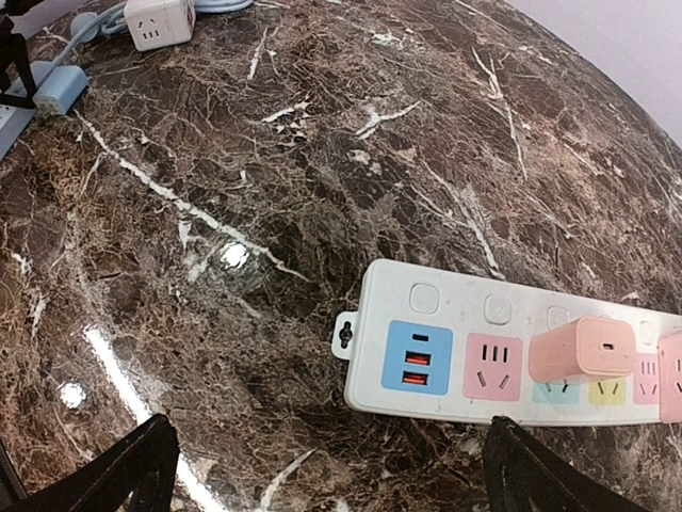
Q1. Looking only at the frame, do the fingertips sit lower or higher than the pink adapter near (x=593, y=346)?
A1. lower

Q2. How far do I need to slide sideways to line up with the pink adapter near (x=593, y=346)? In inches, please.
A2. 4.6 in right

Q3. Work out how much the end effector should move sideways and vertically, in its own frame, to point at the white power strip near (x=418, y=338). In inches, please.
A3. 1.7 in right, 0.9 in down

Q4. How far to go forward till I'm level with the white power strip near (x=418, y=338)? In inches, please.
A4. 3.0 in

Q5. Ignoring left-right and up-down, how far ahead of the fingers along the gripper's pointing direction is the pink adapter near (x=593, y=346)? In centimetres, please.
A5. 4.0 cm

